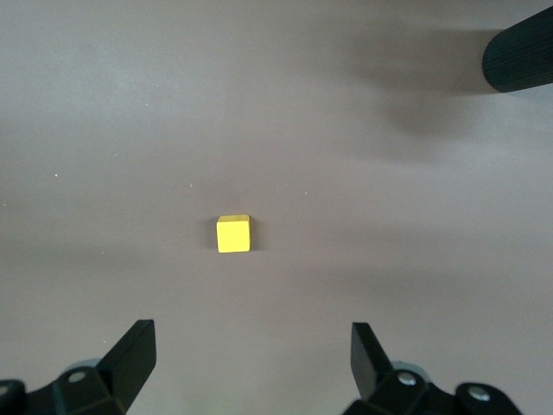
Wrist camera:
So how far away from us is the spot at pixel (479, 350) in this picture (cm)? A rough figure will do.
63 centimeters
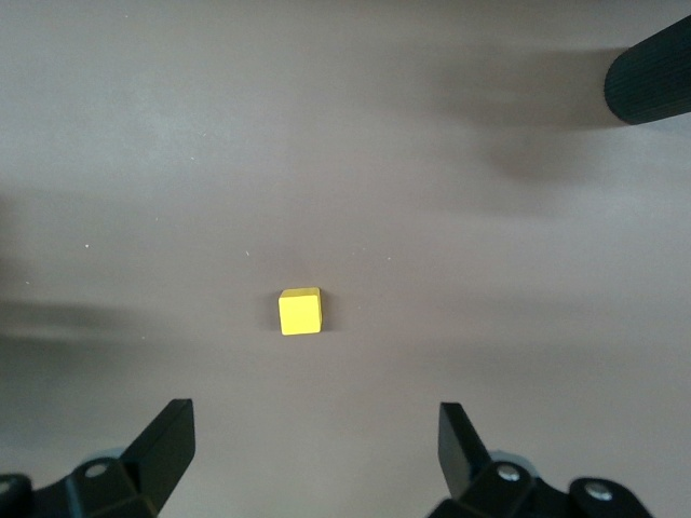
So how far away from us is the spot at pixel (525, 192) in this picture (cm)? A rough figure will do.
55 centimeters
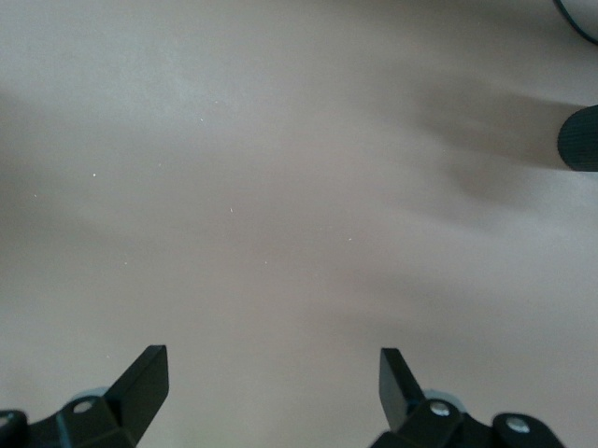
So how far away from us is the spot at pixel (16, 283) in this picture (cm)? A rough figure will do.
59 centimeters
